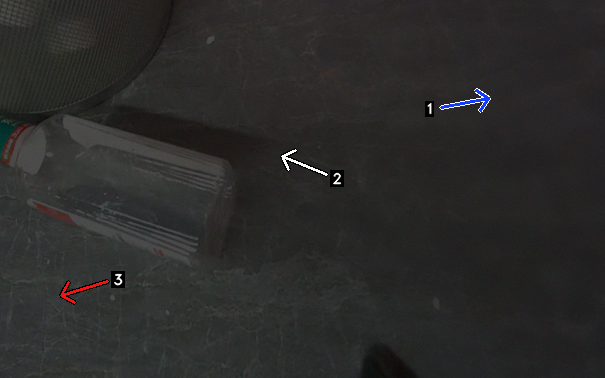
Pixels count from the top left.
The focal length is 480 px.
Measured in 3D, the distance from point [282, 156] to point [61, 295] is 18.0 centimetres.
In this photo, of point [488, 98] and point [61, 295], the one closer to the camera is point [61, 295].
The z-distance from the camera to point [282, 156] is 35.7 centimetres.
